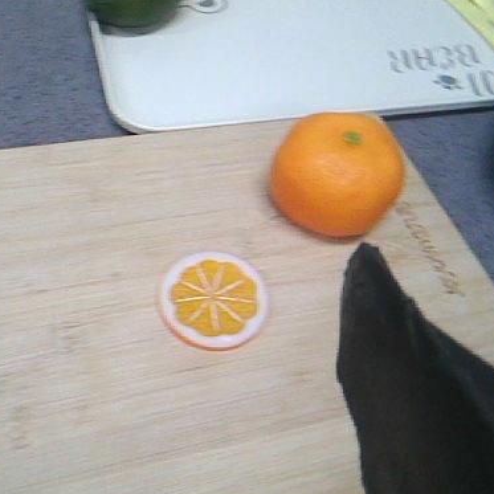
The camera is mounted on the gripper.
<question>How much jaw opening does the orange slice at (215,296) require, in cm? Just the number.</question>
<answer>5.6</answer>
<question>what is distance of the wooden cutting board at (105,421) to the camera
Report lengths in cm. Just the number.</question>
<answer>28.8</answer>
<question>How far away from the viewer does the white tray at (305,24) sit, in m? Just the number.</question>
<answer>0.551</answer>
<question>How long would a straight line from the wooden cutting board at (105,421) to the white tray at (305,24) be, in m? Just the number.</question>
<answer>0.382</answer>
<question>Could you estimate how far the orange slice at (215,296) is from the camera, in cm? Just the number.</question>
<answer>33.5</answer>
